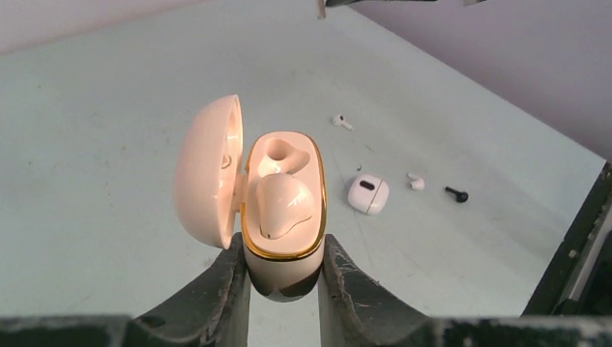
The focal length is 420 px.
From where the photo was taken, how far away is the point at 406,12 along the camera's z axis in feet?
2.811

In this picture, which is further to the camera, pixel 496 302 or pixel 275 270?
pixel 496 302

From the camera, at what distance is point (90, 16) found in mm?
634

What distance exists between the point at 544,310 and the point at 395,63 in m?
0.471

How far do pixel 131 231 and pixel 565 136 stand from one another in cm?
69.7

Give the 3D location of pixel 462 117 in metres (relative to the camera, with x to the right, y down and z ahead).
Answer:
(0.255, -0.091, 0.688)

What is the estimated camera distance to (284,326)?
1.267 ft

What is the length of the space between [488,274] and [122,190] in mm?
426

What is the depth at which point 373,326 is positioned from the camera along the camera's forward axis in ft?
0.227

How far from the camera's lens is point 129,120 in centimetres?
52.7

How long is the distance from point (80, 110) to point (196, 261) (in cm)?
26.6

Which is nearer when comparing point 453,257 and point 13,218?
point 13,218

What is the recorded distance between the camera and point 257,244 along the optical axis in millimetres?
103

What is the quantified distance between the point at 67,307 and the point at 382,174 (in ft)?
1.276

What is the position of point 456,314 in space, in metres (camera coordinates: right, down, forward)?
(0.158, 0.149, 0.434)

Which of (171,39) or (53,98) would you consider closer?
(53,98)

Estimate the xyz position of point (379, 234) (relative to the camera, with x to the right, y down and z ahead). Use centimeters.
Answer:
(8.5, 7.2, 48.5)

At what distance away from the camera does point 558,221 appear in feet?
1.857

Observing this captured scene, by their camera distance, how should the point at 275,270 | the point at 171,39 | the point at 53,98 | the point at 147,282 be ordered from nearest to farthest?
the point at 275,270
the point at 147,282
the point at 53,98
the point at 171,39

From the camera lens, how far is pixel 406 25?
86.9 centimetres

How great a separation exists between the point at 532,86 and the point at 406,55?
0.232 meters

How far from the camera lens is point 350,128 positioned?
0.605 m

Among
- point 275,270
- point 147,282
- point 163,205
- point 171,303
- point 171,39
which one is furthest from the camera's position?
point 171,39
